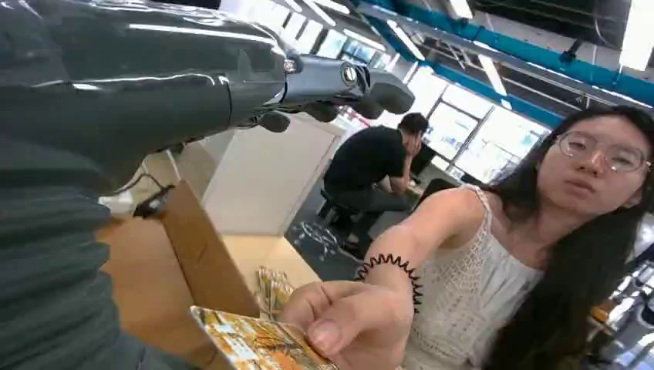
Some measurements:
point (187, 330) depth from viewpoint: 261 mm
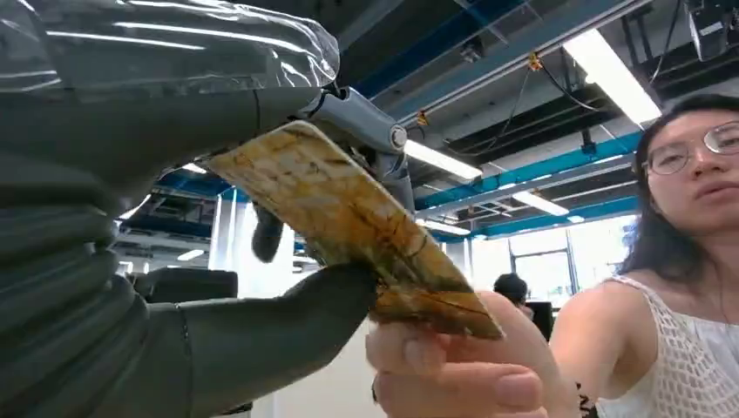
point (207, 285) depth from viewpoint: 975 mm
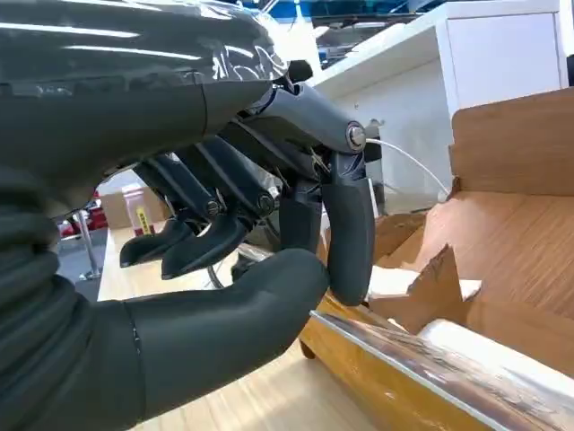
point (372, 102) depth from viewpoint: 723 mm
